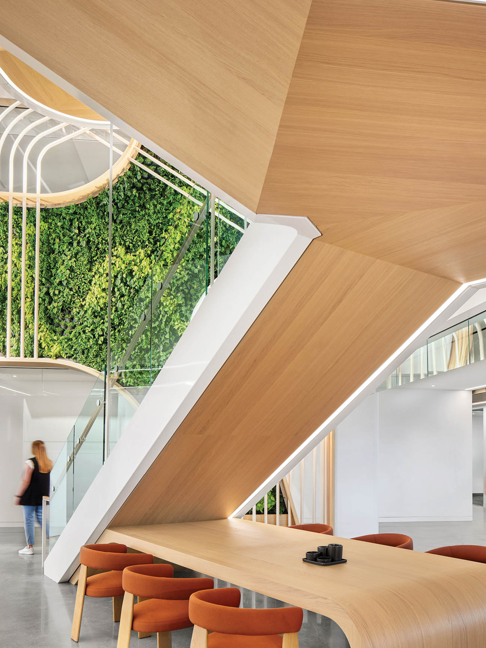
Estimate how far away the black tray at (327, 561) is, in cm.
458.2
